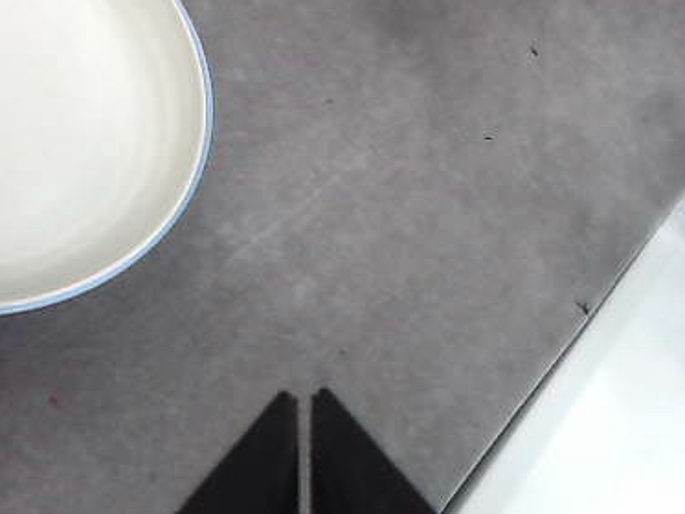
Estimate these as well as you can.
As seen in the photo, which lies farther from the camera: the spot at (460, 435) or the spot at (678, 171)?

the spot at (678, 171)

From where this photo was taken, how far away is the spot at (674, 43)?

580 millimetres

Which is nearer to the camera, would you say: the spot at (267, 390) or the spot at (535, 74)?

the spot at (267, 390)

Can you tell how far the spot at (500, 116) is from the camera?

477 millimetres

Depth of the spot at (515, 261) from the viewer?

447 millimetres

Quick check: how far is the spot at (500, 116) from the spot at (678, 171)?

137 millimetres

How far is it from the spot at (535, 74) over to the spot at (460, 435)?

230 millimetres

